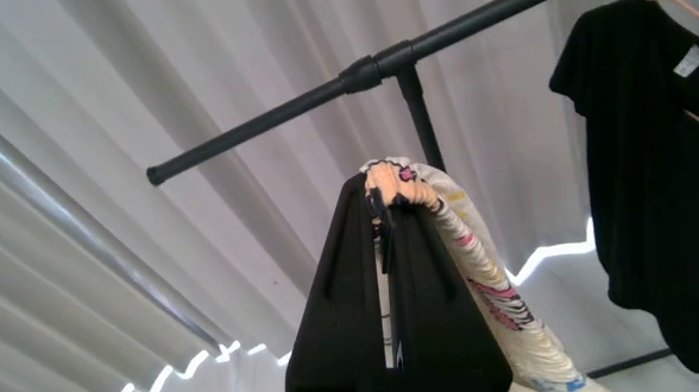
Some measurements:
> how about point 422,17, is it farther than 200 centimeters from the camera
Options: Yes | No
No
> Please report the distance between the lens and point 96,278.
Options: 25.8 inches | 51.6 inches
51.6 inches
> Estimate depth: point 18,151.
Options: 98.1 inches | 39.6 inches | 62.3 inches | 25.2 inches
39.6 inches
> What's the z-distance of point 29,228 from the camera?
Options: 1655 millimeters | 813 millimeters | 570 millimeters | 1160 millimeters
1160 millimeters
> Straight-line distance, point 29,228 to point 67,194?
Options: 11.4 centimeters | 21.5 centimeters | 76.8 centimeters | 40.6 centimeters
21.5 centimeters
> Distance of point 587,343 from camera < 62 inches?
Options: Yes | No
Yes
